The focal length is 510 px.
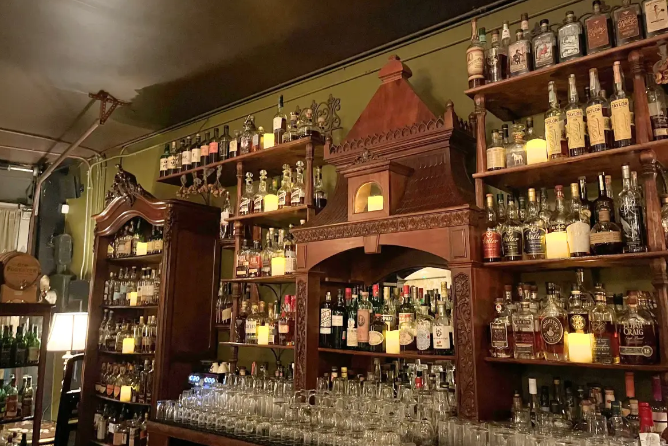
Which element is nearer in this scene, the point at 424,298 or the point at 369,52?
the point at 424,298

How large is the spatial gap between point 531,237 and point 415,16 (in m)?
1.49

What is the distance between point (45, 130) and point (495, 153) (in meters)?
4.36

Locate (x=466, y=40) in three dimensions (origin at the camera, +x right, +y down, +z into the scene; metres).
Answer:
(0.74, -1.02, 2.85)

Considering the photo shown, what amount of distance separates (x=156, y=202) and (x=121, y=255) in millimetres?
795

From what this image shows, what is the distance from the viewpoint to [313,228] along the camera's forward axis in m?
2.82

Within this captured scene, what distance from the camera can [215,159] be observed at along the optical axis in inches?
146

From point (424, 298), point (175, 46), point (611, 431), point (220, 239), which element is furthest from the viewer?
point (220, 239)

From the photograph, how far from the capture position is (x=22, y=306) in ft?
12.5

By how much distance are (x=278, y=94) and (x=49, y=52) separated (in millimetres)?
1542

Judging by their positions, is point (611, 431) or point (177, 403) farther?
point (177, 403)

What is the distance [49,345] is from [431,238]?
3.61 m

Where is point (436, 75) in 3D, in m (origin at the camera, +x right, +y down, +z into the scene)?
(0.59, -0.86, 2.95)

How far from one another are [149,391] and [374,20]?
9.70 feet

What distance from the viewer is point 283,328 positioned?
3.03m

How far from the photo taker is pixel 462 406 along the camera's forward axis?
7.05 ft

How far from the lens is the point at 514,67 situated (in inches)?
89.8

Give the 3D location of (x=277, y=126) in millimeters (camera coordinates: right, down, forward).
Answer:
(-367, -625, 3314)

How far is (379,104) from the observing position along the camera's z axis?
9.17 ft

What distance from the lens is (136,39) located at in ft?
10.5

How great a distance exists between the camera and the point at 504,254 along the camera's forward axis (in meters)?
2.24

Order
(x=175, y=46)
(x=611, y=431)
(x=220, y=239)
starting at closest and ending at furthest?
1. (x=611, y=431)
2. (x=175, y=46)
3. (x=220, y=239)

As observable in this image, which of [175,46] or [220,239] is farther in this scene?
[220,239]
